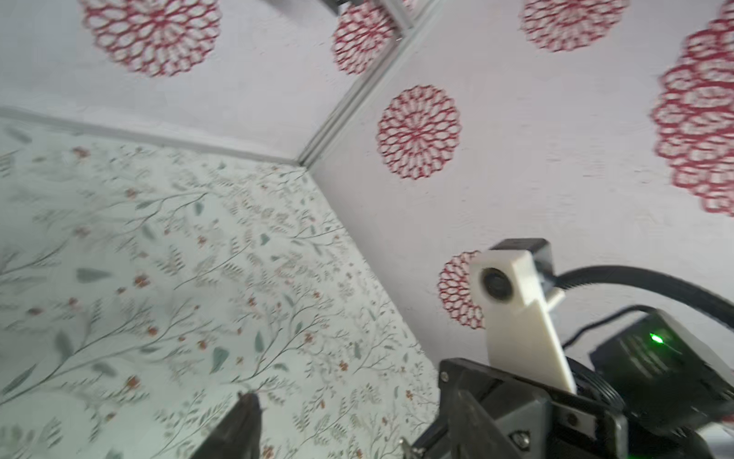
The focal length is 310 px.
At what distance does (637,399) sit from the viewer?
0.648 ft

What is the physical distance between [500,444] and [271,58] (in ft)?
2.157

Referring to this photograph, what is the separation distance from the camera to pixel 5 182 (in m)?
0.320

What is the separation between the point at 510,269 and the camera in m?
0.180

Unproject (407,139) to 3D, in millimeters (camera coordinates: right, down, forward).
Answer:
(97, -208, 769)

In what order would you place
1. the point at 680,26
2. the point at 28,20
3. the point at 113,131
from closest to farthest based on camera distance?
the point at 28,20 → the point at 113,131 → the point at 680,26

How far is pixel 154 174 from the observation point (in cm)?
47.0

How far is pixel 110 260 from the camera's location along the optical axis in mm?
350

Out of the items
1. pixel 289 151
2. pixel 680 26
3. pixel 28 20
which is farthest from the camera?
pixel 289 151

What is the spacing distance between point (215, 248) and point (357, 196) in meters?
0.447

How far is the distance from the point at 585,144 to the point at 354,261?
521 millimetres

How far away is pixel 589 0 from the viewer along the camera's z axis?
0.585m

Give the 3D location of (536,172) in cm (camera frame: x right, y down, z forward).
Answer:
(34.8, -11.1, 64.5)

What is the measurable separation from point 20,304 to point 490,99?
0.780 m

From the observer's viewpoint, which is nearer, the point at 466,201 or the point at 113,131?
the point at 113,131

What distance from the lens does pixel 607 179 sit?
59.1cm

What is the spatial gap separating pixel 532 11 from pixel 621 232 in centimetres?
43.8

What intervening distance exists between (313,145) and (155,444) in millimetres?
711

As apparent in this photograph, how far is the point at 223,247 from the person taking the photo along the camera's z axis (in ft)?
1.576

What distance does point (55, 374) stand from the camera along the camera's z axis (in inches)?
10.26

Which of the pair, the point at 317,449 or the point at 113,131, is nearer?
the point at 317,449

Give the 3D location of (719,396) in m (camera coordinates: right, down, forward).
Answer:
(0.197, 0.087, 0.177)

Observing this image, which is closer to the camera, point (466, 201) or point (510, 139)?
point (510, 139)
